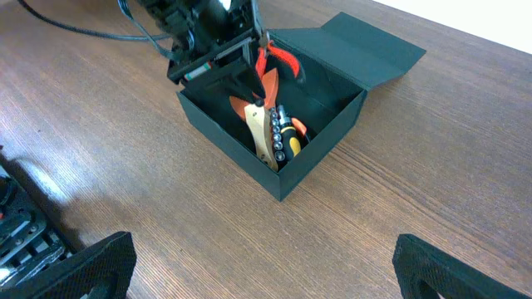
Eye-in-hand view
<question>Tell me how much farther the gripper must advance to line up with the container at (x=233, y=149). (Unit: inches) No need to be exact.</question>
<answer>Roughly 10 inches ahead of the tips.</answer>
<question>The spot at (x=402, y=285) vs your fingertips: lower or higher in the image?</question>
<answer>In the image, the spot at (x=402, y=285) appears lower than the fingertips.</answer>
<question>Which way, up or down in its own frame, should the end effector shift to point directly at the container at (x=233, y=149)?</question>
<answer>The gripper should go down.</answer>
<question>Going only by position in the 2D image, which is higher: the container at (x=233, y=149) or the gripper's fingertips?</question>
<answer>In the 2D image, the container at (x=233, y=149) appears higher than the gripper's fingertips.</answer>
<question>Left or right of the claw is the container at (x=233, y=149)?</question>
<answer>left</answer>
